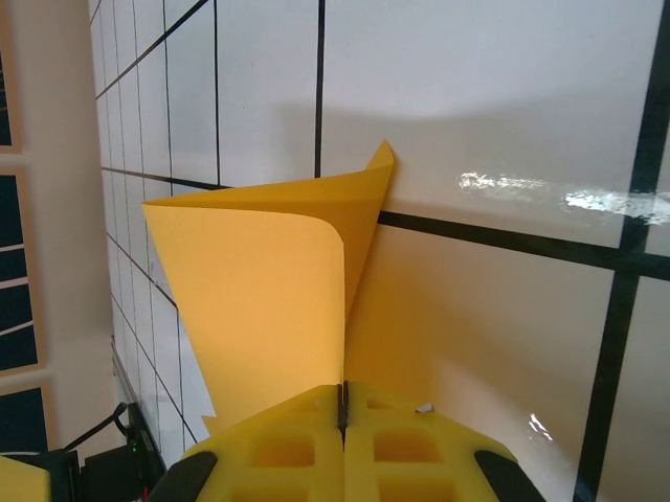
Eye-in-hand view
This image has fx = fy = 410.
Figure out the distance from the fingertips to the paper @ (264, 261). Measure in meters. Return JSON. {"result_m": 0.042}
